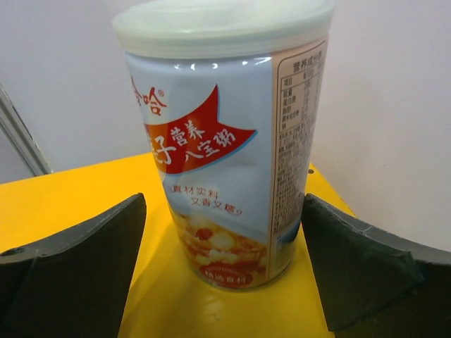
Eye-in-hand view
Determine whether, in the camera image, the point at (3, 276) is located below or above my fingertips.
below
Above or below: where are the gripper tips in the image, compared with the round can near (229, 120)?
below
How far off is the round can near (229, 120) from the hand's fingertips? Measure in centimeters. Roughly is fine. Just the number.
8
